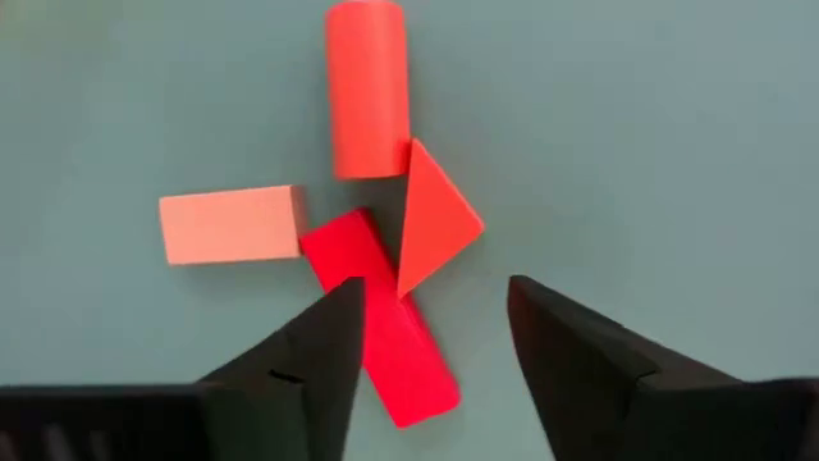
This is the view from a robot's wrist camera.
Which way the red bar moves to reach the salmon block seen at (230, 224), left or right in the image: left.
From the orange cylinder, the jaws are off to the right as seen in the photo.
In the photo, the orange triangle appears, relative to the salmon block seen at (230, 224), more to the right.
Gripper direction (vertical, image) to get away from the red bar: up.
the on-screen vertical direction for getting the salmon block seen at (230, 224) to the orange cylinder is up
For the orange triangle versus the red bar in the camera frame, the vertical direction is up.
